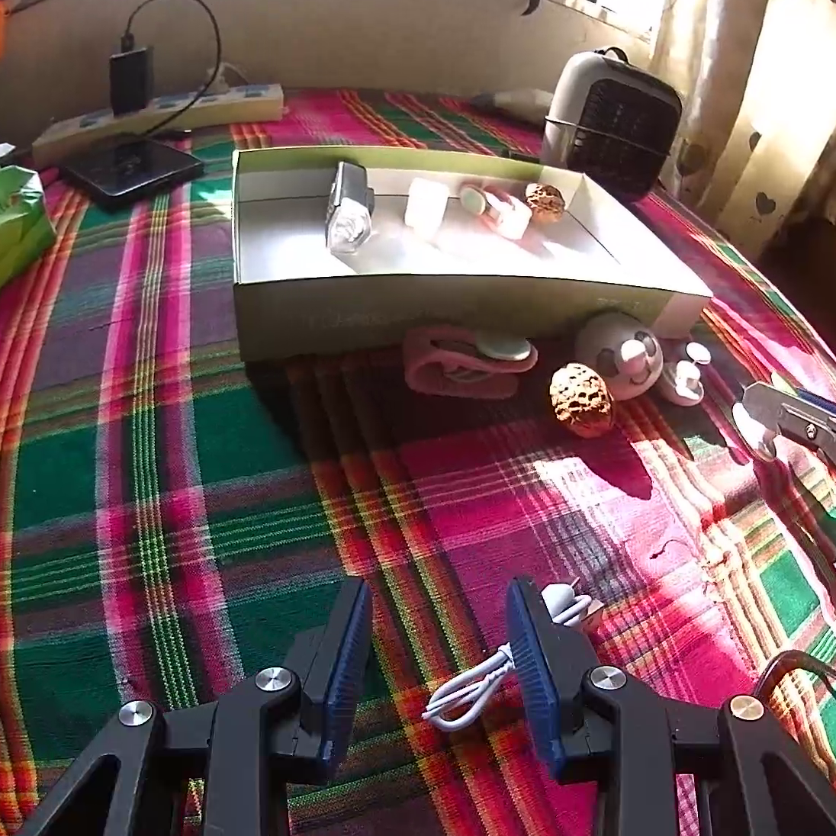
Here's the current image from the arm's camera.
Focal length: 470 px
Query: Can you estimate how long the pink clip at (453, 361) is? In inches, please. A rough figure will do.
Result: 2
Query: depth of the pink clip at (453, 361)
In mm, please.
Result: 164
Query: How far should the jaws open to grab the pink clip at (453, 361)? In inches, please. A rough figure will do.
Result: 1
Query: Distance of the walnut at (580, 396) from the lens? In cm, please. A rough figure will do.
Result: 17
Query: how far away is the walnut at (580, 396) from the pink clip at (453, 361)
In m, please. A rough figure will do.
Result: 0.05
